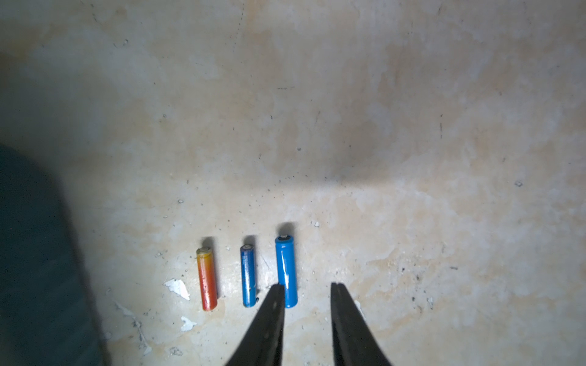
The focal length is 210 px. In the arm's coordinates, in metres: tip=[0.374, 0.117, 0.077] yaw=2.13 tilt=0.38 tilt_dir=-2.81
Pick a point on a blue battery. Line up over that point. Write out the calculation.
Blue battery: pixel (283, 242)
Where the gripper would land: (292, 248)
Offset right in the image ≈ -0.005 m
Offset up in the image ≈ 0.005 m
Image right, in the arm's axes = (cos(yaw), sin(yaw)) = (cos(2.13), sin(2.13)) = (-0.531, 0.848)
Image up, in the arm's axes = (-sin(yaw), cos(yaw)) = (-0.848, -0.531)
Move = offset right × image right + offset up × image up = -0.005 × (-0.531, 0.848) + 0.005 × (-0.848, -0.531) = (-0.002, -0.007) m
Target = tip + move = (0.374, 0.117) + (-0.002, -0.007) = (0.372, 0.110) m
Length of the move = √((-0.002)² + (-0.007)²) = 0.007 m
Lined up before the move (within 0.02 m)? 0.007 < 0.02, so yes
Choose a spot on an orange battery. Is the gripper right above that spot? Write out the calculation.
Orange battery: pixel (206, 268)
Where the gripper would land: (292, 248)
Offset right in the image ≈ -0.061 m
Offset up in the image ≈ -0.013 m
Image right, in the arm's axes = (cos(yaw), sin(yaw)) = (cos(2.13), sin(2.13)) = (-0.531, 0.848)
Image up, in the arm's axes = (-sin(yaw), cos(yaw)) = (-0.848, -0.531)
Move = offset right × image right + offset up × image up = -0.061 × (-0.531, 0.848) + (-0.013) × (-0.848, -0.531) = (0.043, -0.045) m
Target = tip + move = (0.374, 0.117) + (0.043, -0.045) = (0.417, 0.072) m
Length of the move = √(0.043² + (-0.045)²) = 0.062 m
Lined up (within 0.02 m)? 0.062 ≥ 0.02, so no
